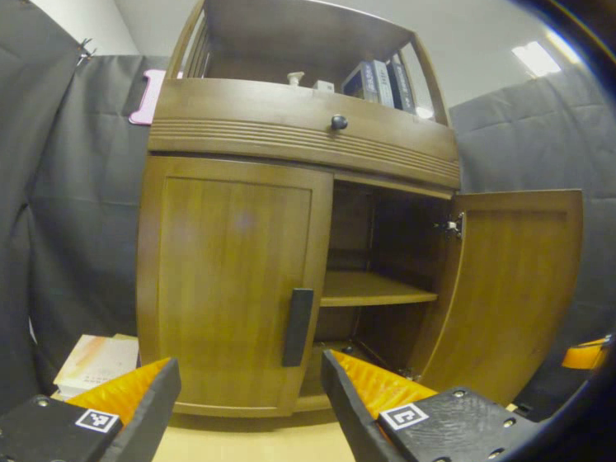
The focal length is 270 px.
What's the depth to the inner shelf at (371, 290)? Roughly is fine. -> ~20 inches
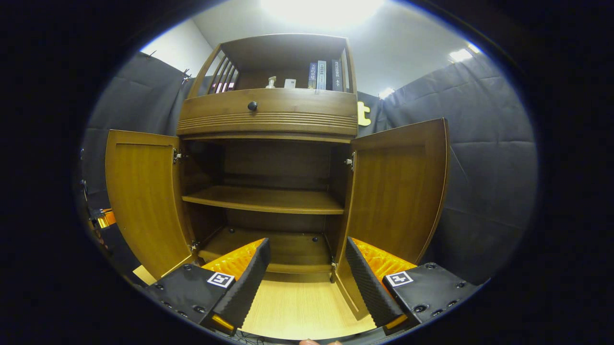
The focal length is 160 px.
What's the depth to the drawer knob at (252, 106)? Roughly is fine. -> ~14 inches
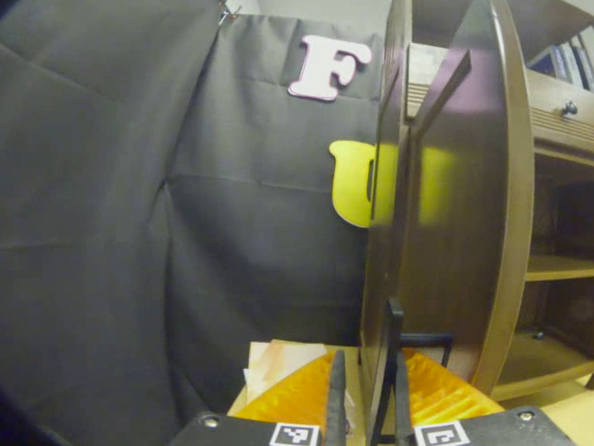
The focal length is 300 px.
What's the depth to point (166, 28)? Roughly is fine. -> ~26 inches
